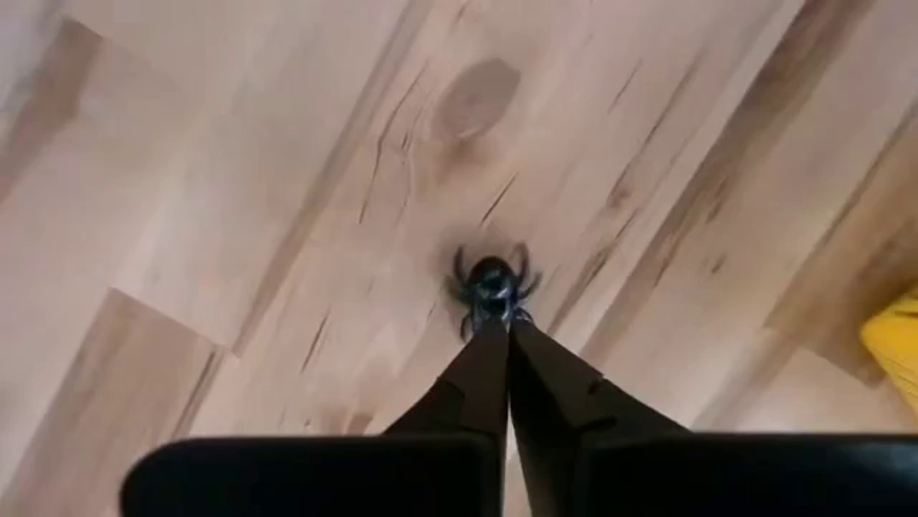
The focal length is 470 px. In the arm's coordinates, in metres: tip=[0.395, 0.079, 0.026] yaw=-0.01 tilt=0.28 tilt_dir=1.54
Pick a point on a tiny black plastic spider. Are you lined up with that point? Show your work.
Tiny black plastic spider: at (489, 282)
Where the gripper would land: (503, 313)
Error right in the picture: about -0.004 m
Error up in the picture: about 0.009 m
Picture right, in the arm's axes = (cos(yaw), sin(yaw)) = (cos(-0.01), sin(-0.01)) = (1.000, -0.010)
Picture up, in the arm's axes = (-sin(yaw), cos(yaw)) = (0.010, 1.000)
Move = error right * picture right + error up * picture up = -0.004 * (1.000, -0.010) + 0.009 * (0.010, 1.000) = (-0.004, 0.009) m
Goal = tip + move = (0.395, 0.079) + (-0.004, 0.009) = (0.391, 0.088) m
Length of the move = sqrt((-0.004)^2 + 0.009^2) = 0.010 m
Lined up (within 0.02 m)? 0.010 < 0.02, so yes
